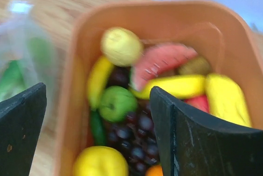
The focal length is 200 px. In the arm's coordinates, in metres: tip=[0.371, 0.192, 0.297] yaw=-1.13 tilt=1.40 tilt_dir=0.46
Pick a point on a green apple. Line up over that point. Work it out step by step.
Green apple: pixel (116, 102)
Going straight down, the gripper lands at: (115, 136)
Gap right in the picture ≈ 0.003 m
Gap up in the picture ≈ 0.055 m
Picture right, in the arm's axes = (cos(yaw), sin(yaw)) = (cos(-1.13), sin(-1.13)) = (0.427, -0.904)
Picture up, in the arm's axes = (-sin(yaw), cos(yaw)) = (0.904, 0.427)
Move = gap right × picture right + gap up × picture up = 0.003 × (0.427, -0.904) + 0.055 × (0.904, 0.427) = (0.051, 0.021) m
New position = tip + move = (0.371, 0.192) + (0.051, 0.021) = (0.422, 0.213) m
Length of the move = √(0.051² + 0.021²) = 0.055 m
Already lined up (within 0.02 m)? 0.055 ≥ 0.02, so no
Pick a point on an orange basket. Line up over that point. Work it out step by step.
Orange basket: pixel (70, 93)
Going straight down, the gripper lands at: (115, 136)
Gap right in the picture ≈ -0.059 m
Gap up in the picture ≈ 0.048 m
Picture right, in the arm's axes = (cos(yaw), sin(yaw)) = (cos(-1.13), sin(-1.13)) = (0.427, -0.904)
Picture up, in the arm's axes = (-sin(yaw), cos(yaw)) = (0.904, 0.427)
Move = gap right × picture right + gap up × picture up = -0.059 × (0.427, -0.904) + 0.048 × (0.904, 0.427) = (0.018, 0.074) m
New position = tip + move = (0.371, 0.192) + (0.018, 0.074) = (0.389, 0.266) m
Length of the move = √(0.018² + 0.074²) = 0.076 m
Already lined up (within 0.02 m)? 0.076 ≥ 0.02, so no
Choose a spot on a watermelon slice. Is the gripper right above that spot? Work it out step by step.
Watermelon slice: pixel (159, 63)
Going straight down, the gripper lands at: (115, 136)
Gap right in the picture ≈ 0.087 m
Gap up in the picture ≈ 0.136 m
Picture right, in the arm's axes = (cos(yaw), sin(yaw)) = (cos(-1.13), sin(-1.13)) = (0.427, -0.904)
Picture up, in the arm's axes = (-sin(yaw), cos(yaw)) = (0.904, 0.427)
Move = gap right × picture right + gap up × picture up = 0.087 × (0.427, -0.904) + 0.136 × (0.904, 0.427) = (0.160, -0.021) m
New position = tip + move = (0.371, 0.192) + (0.160, -0.021) = (0.531, 0.171) m
Length of the move = √(0.160² + (-0.021)²) = 0.161 m
Lined up (within 0.02 m)? 0.161 ≥ 0.02, so no
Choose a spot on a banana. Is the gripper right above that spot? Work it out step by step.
Banana: pixel (176, 86)
Going straight down, the gripper lands at: (115, 136)
Gap right in the picture ≈ 0.108 m
Gap up in the picture ≈ 0.079 m
Picture right, in the arm's axes = (cos(yaw), sin(yaw)) = (cos(-1.13), sin(-1.13)) = (0.427, -0.904)
Picture up, in the arm's axes = (-sin(yaw), cos(yaw)) = (0.904, 0.427)
Move = gap right × picture right + gap up × picture up = 0.108 × (0.427, -0.904) + 0.079 × (0.904, 0.427) = (0.118, -0.064) m
New position = tip + move = (0.371, 0.192) + (0.118, -0.064) = (0.489, 0.128) m
Length of the move = √(0.118² + (-0.064)²) = 0.134 m
Lined up (within 0.02 m)? 0.134 ≥ 0.02, so no
